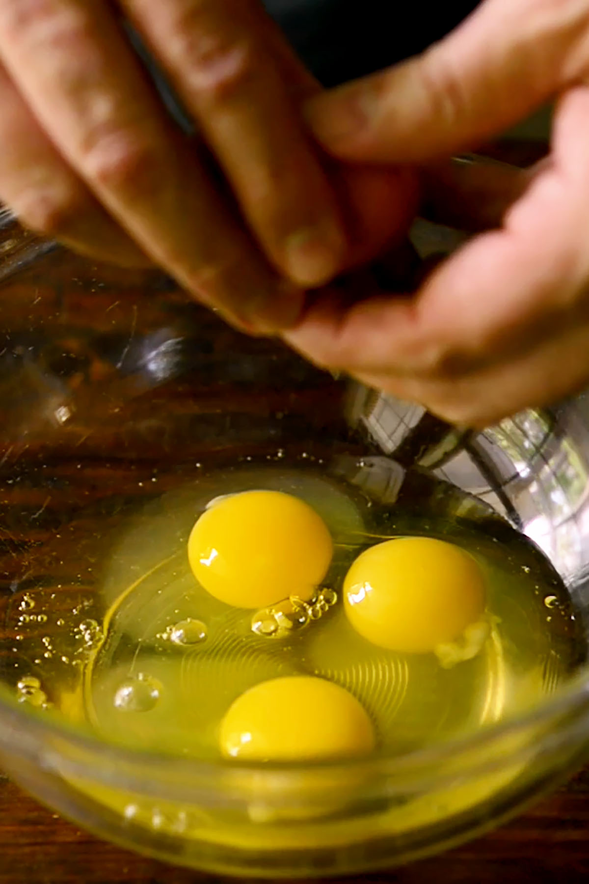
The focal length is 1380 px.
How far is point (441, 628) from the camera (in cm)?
37.8
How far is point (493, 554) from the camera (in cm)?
40.8
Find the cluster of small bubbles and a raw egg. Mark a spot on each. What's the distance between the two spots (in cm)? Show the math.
Cluster of small bubbles: pixel (291, 614), depth ≈ 39.9 cm
Raw egg: pixel (296, 721), depth ≈ 34.5 cm
Gap across the image ≈ 2.0 cm
Depth gap = 39.9 - 34.5 = 5.4 cm
Total distance = √(gap across the image² + depth gap²) = √(2.0² + 5.4²) = 5.8 cm
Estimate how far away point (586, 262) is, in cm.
26.1
